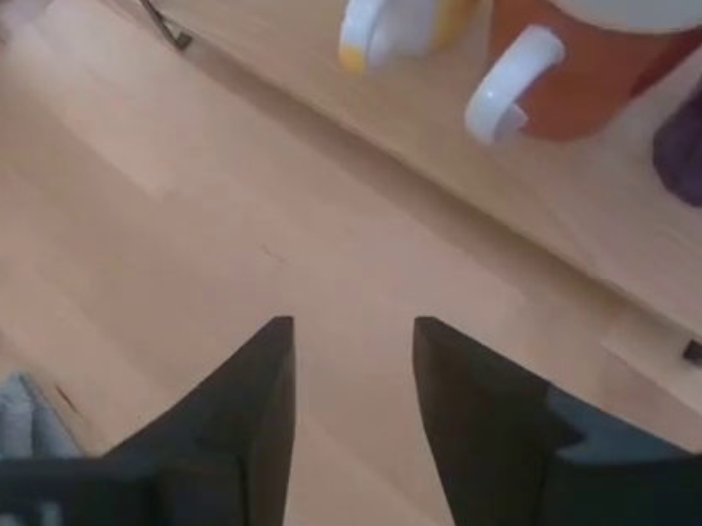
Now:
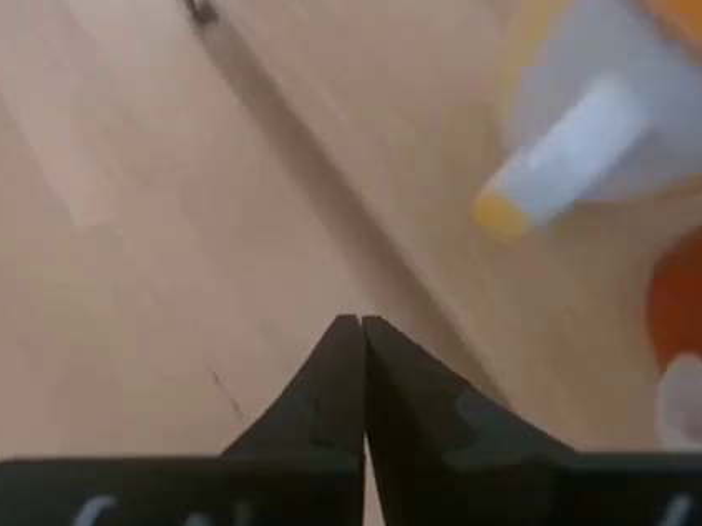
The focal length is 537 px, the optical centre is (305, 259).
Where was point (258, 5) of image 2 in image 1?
[211, 20]
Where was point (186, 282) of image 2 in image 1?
[231, 203]
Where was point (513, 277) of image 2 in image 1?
[412, 110]
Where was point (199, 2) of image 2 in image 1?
[177, 35]
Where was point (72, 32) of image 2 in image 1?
[108, 86]
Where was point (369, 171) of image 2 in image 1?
[308, 85]
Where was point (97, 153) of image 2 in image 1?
[150, 150]
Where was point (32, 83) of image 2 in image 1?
[96, 126]
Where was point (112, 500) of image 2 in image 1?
on the gripper
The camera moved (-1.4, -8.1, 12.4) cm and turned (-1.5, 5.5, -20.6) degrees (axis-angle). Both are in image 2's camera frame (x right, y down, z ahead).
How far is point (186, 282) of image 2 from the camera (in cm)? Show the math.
Same point in image 1: (231, 203)
Lens distortion: small
Corrected for the turn = (231, 203) rotated by (1.5, -5.5, 20.6) degrees = (206, 156)
Shift in y = 156 - 282 = -126 px
Pixels from centre = 156 - 259 = -103 px
Depth = (focal length · move down - pixels from centre · move ahead) / shift = (537 · (-8.1) - (-103) · 12.4) / (-126) = (-4349.7 - (-1277.2)) / (-126) = -3072.5 / (-126) = 24.4 cm
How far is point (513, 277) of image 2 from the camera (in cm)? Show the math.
Same point in image 1: (412, 110)
Lens distortion: small
Corrected for the turn = (412, 110) rotated by (1.5, -5.5, 20.6) degrees = (408, 136)
Shift in y = 136 - 277 = -141 px
Pixels from centre = 136 - 259 = -123 px
Depth = (focal length · move down - pixels from centre · move ahead) / shift = (537 · (-8.1) - (-123) · 12.4) / (-141) = (-4349.7 - (-1525.2)) / (-141) = -2824.5 / (-141) = 20.0 cm
